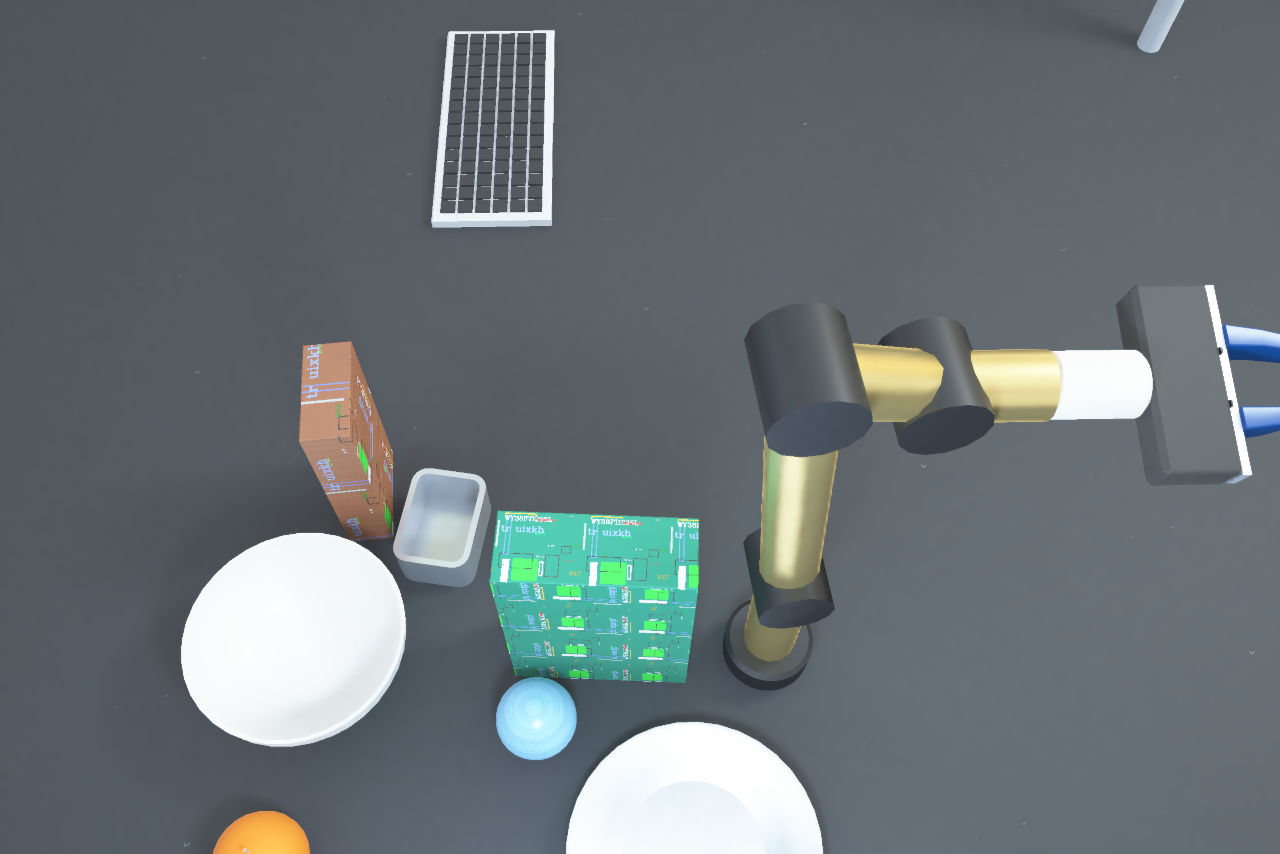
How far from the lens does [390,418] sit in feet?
3.660

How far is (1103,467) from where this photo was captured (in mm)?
1094

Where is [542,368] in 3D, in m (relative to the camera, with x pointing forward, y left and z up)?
(1.147, 0.099, 0.060)

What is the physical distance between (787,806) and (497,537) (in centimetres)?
33.4

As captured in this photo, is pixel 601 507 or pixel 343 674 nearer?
pixel 343 674

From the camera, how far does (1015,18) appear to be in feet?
4.648

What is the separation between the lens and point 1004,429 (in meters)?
1.114

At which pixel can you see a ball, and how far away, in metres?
[536, 718], 0.900 metres

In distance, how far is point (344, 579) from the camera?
100.1 centimetres

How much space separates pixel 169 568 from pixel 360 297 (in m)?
0.338

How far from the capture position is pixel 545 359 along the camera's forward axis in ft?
3.780

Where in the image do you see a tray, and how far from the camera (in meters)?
(443,527), 1.053 meters

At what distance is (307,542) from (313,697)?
0.436 feet

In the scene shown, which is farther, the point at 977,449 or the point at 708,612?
the point at 977,449

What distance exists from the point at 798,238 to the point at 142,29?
855 millimetres

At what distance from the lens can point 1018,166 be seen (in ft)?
4.235

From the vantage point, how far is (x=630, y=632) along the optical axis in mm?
878

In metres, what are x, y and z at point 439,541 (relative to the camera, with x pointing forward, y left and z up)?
(1.046, 0.186, -0.106)

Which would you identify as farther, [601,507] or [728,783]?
[601,507]
